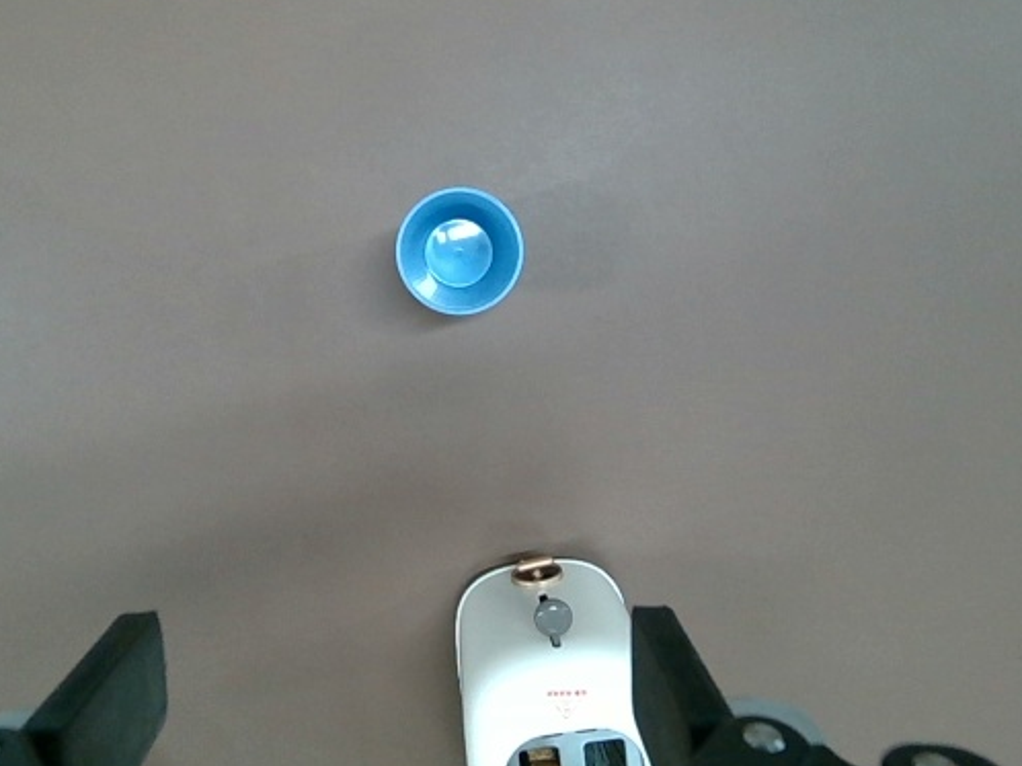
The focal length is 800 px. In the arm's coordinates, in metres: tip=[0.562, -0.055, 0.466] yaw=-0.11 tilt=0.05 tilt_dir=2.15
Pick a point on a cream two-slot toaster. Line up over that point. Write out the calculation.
Cream two-slot toaster: pixel (555, 701)
Spot straight below the gripper: (451, 364)
Error right in the image ≈ 0.064 m
Error up in the image ≈ -0.185 m
Image right, in the arm's axes = (cos(yaw), sin(yaw)) = (cos(-0.11), sin(-0.11)) = (0.994, -0.110)
Image up, in the arm's axes = (-sin(yaw), cos(yaw)) = (0.110, 0.994)
Move = error right * image right + error up * image up = 0.064 * (0.994, -0.110) + (-0.185) * (0.110, 0.994) = (0.043, -0.191) m
New position = tip + move = (0.562, -0.055) + (0.043, -0.191) = (0.605, -0.246) m
Distance to move = sqrt(0.043^2 + (-0.191)^2) = 0.196 m
Lined up before the move (within 0.02 m)? 0.196 >= 0.02, so no
